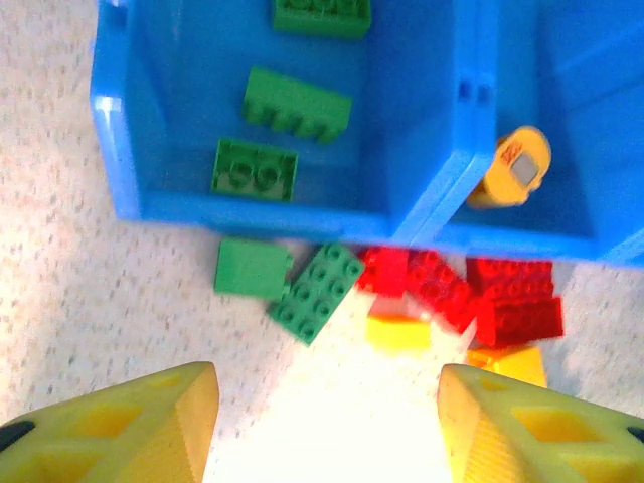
Left/right direction to push the green brick at x=249, y=170 to the yellow brick at x=519, y=362: right.
Taking the yellow brick at x=519, y=362 as reference, the green lego at x=283, y=103 appears on the left side in the photo.
The vertical direction in the picture that takes the green lego at x=283, y=103 to the yellow brick at x=519, y=362 is down.
